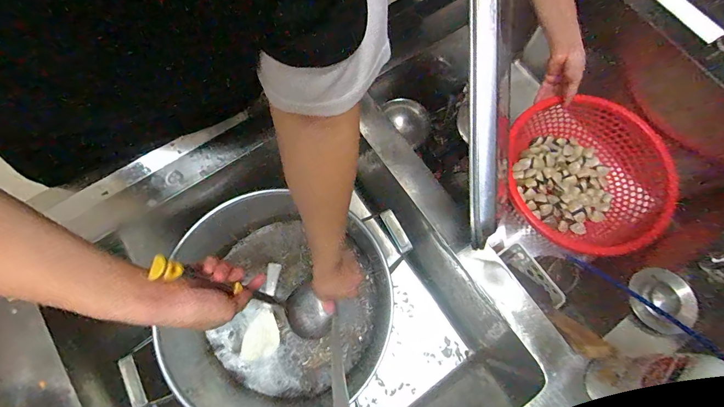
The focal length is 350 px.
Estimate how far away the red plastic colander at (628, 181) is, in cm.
76.2
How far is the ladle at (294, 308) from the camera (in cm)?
47.5
